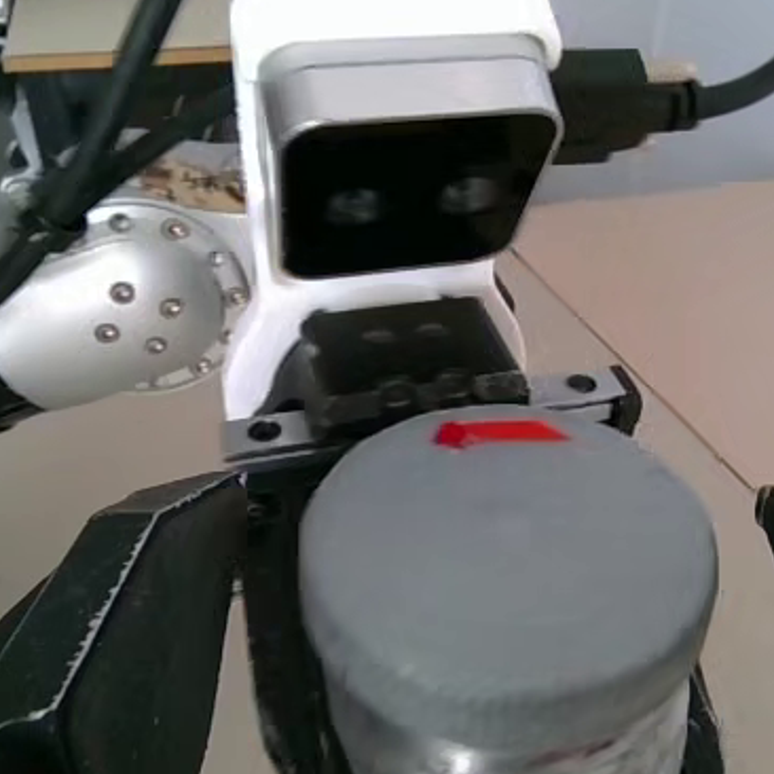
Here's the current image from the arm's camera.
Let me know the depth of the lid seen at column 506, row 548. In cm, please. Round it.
It's about 9 cm away.
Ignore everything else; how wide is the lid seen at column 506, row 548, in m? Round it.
roughly 0.04 m
